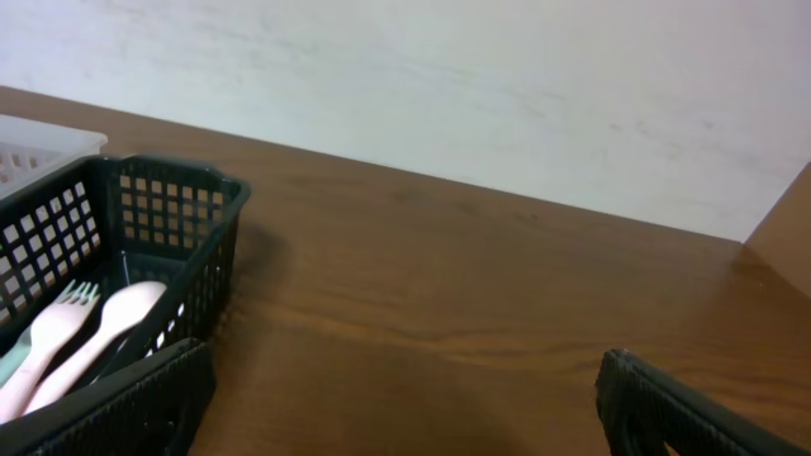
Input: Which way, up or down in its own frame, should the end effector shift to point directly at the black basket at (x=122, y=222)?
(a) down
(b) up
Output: (a)
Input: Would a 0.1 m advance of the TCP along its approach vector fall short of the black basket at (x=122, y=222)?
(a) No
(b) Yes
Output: (b)
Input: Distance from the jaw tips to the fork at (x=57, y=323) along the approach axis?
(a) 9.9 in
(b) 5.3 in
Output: (b)
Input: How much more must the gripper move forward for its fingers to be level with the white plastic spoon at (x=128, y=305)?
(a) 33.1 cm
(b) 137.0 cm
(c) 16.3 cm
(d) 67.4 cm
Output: (c)
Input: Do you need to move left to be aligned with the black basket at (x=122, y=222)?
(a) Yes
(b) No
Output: (a)
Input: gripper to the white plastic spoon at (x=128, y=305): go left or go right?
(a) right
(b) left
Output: (b)
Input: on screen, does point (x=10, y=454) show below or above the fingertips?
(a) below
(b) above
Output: (a)
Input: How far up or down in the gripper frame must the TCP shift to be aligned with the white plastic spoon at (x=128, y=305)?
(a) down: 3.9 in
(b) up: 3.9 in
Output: (a)
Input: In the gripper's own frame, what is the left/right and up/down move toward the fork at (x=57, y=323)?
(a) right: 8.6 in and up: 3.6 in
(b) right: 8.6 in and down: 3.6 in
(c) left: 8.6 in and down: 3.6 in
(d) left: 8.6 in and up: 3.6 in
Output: (c)
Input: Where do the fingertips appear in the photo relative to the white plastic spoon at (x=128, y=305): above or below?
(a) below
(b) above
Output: (a)
